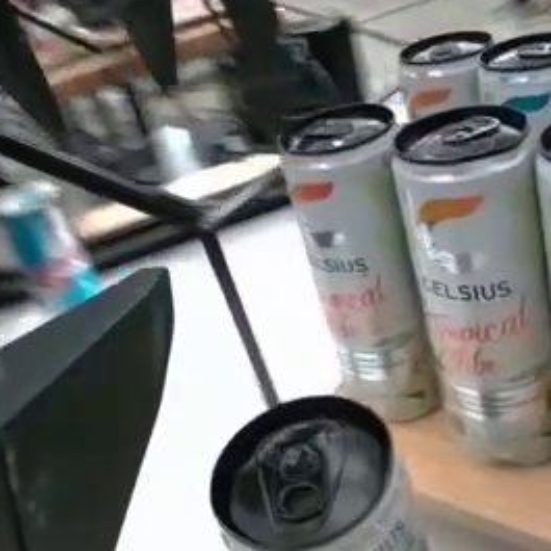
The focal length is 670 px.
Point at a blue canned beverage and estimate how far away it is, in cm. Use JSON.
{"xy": [48, 248], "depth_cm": 52.9}
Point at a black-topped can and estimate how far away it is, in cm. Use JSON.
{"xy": [310, 483], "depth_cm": 18.7}
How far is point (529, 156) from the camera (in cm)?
24.5
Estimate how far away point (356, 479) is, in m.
0.185
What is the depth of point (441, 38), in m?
0.406
